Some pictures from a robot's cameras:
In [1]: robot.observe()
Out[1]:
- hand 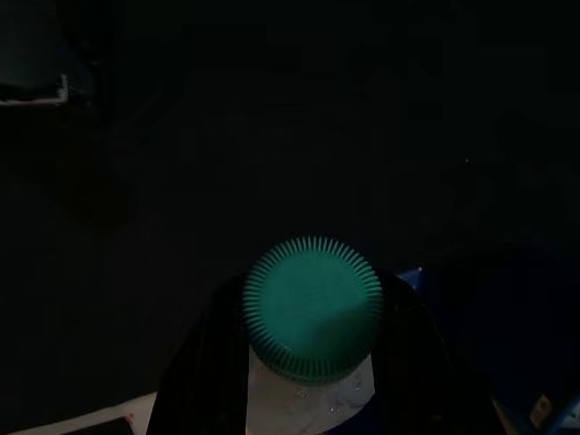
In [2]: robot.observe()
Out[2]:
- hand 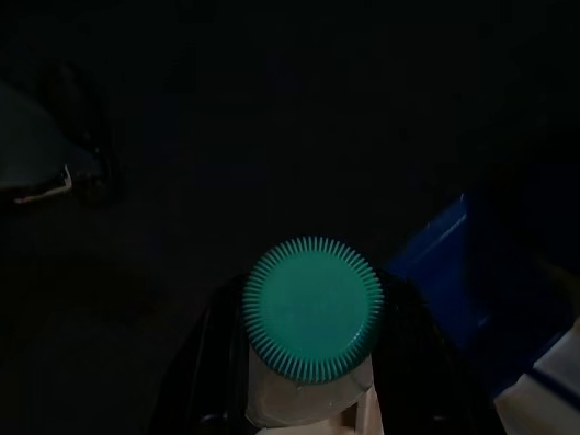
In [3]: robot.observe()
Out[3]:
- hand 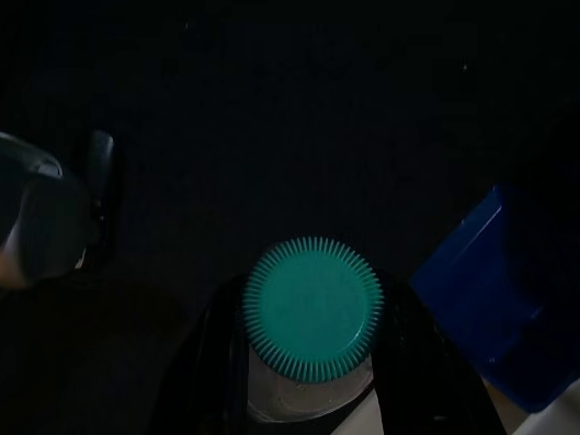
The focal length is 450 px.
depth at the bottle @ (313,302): 8.5 cm
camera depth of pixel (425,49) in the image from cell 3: 61.9 cm
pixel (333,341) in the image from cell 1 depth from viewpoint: 8.2 cm
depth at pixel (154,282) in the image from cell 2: 59.4 cm
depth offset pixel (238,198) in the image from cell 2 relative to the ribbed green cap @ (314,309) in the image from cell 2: 51.4 cm
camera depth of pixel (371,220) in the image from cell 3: 63.2 cm
